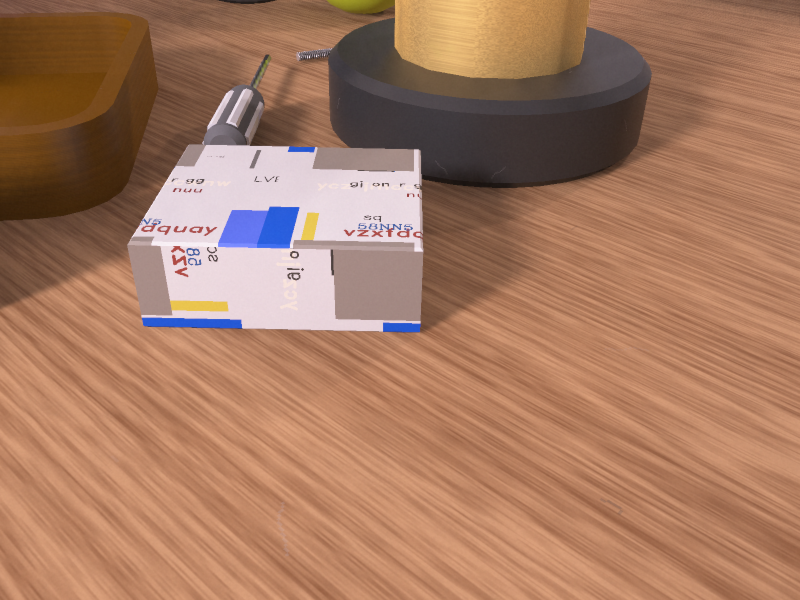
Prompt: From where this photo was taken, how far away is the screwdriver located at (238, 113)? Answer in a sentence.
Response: The range from the camera to the screwdriver located at (238, 113) is 0.316m.

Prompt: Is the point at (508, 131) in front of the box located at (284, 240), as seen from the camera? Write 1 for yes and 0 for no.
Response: 0

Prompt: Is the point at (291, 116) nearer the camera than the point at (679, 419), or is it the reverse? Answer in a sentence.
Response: Of the two, the point at (291, 116) and the point at (679, 419), the one nearest the camera is the point at (679, 419).

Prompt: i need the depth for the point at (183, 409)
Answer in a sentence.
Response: From the lens, the point at (183, 409) is about 0.193m away.

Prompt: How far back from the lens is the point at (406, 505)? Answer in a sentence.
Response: From where the picture was taken, the point at (406, 505) is about 0.169m away.

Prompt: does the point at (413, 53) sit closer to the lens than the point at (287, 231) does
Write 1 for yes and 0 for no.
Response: 0

